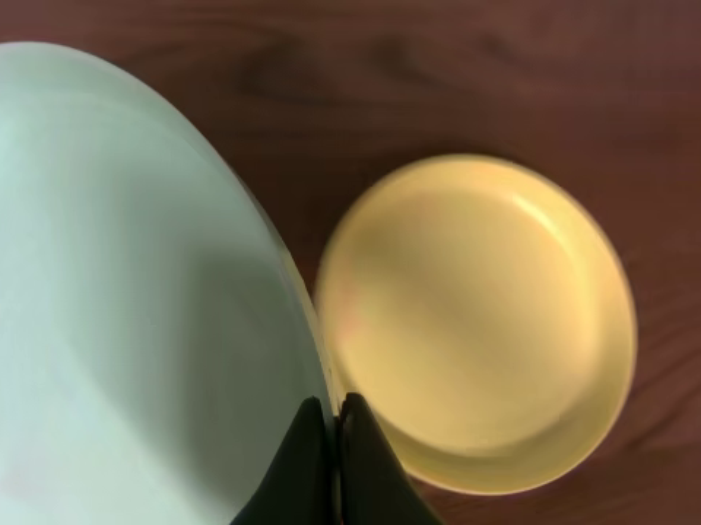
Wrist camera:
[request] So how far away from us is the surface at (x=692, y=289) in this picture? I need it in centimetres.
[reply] That's 31.1 centimetres.
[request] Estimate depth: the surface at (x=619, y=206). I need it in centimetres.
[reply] 31.4 centimetres from the camera.
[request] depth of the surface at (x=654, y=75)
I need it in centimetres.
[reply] 33.7 centimetres.
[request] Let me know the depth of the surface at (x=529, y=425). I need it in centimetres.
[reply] 27.3 centimetres.
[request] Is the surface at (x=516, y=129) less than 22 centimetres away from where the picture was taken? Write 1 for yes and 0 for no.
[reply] 0
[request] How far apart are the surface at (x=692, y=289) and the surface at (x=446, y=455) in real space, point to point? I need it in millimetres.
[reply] I'd say 193 millimetres.
